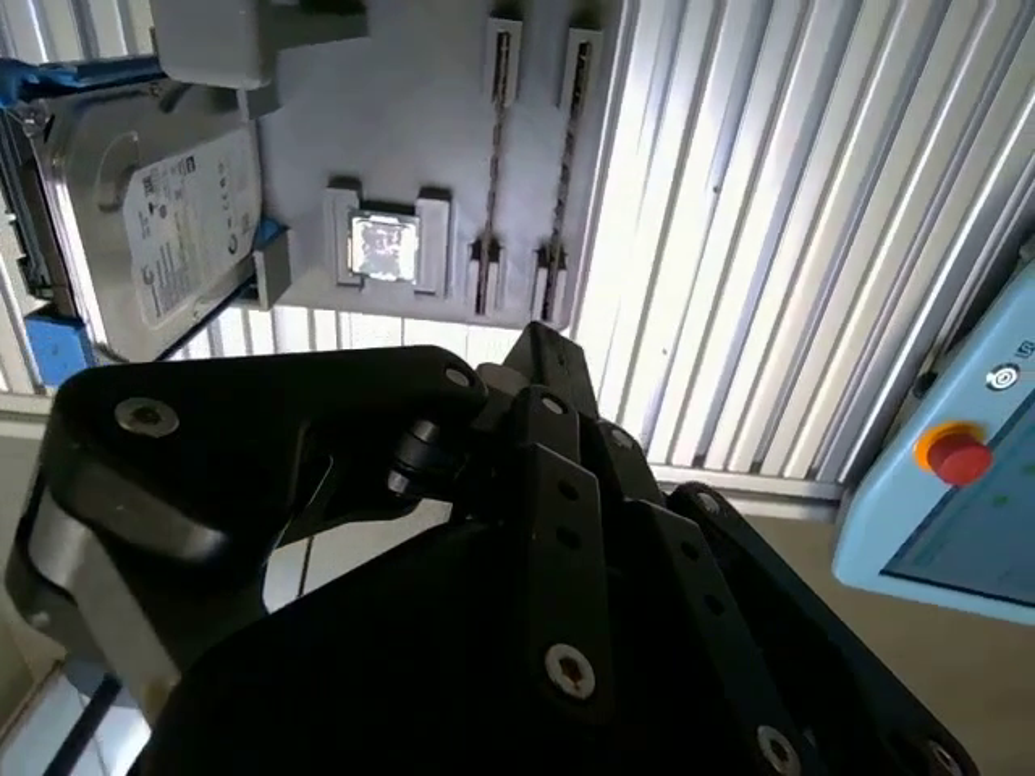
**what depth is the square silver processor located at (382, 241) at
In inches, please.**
About 13.2 inches

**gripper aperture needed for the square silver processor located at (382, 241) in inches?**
About 1.4 inches

